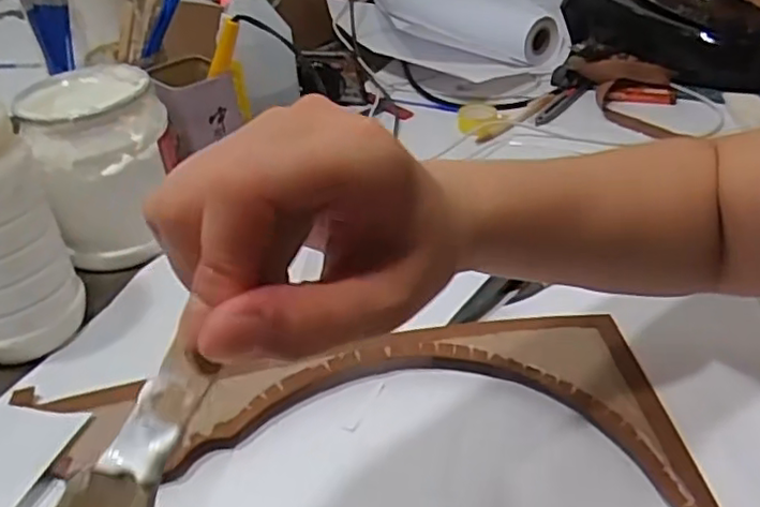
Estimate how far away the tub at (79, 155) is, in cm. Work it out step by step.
Edge pixels: (91, 66), (92, 272)
Real span ≈ 18.1 cm
Span in pixels = √((92 - 91)² + (272 - 66)²) = 206 px
Focal length ≈ 670 px
Distance = focal length × real span / span in pixels = 670 × 18.1 / 206 = 58.9 cm
